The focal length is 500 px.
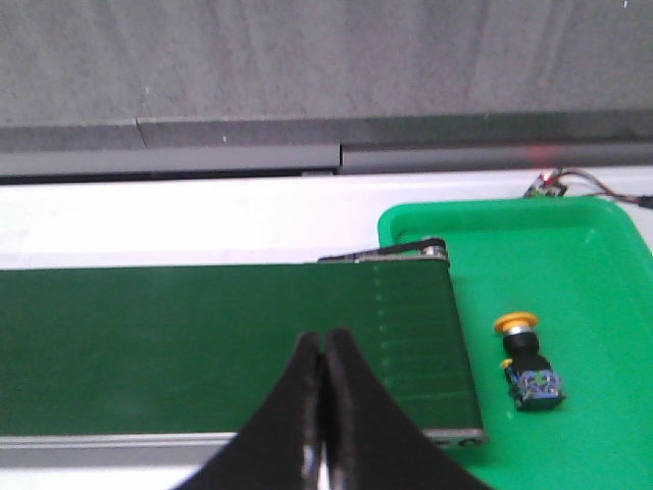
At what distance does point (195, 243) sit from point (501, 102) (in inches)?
14.65

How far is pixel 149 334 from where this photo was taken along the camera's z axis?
1.317 ft

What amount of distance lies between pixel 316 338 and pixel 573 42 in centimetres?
67.8

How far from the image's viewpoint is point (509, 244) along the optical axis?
0.542 m

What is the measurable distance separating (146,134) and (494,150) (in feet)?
1.323

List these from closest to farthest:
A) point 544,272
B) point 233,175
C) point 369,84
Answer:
1. point 544,272
2. point 369,84
3. point 233,175

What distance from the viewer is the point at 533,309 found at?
1.610 feet

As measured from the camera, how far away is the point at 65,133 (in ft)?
1.814

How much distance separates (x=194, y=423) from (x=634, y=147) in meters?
0.570

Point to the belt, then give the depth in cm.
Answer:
[205,342], 39.6 cm

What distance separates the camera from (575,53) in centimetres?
62.4

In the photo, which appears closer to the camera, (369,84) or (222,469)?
(222,469)

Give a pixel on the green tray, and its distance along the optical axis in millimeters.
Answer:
(602, 277), 513 millimeters

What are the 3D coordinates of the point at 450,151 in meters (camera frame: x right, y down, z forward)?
(0.153, -0.098, 0.605)

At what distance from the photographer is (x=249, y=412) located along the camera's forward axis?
35.9 cm

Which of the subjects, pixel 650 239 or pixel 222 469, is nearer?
pixel 222 469

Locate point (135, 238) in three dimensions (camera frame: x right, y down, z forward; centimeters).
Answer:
(-20.9, 0.6, 56.1)

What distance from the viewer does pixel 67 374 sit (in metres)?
0.380

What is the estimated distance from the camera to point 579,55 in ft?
2.035
